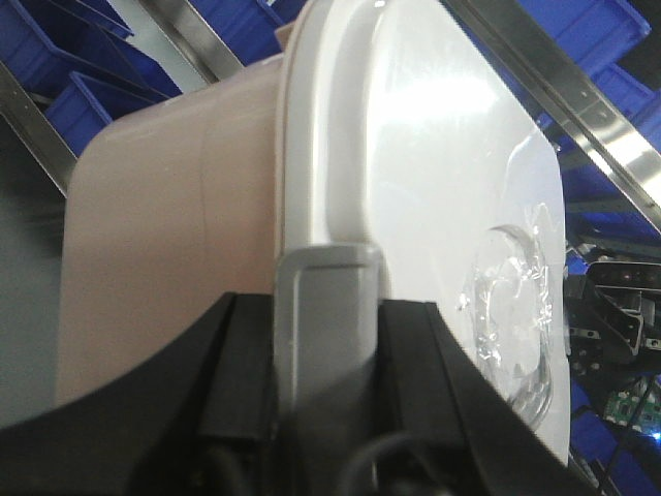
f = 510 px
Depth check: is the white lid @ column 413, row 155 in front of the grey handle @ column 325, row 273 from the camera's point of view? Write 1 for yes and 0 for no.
0
